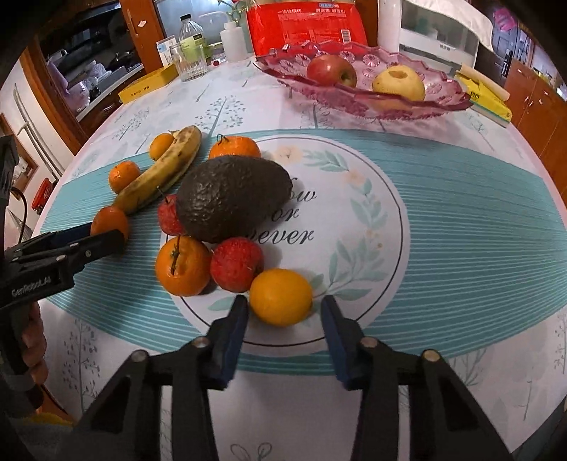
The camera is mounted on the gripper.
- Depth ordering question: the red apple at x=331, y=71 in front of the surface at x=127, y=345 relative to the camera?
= no
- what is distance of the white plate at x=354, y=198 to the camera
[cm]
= 16.5
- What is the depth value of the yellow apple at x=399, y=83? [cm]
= 17.3
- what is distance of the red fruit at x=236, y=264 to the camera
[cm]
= 11.5
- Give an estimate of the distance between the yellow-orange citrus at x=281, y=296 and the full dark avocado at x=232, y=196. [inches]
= 2.4
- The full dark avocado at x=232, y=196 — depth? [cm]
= 11.9
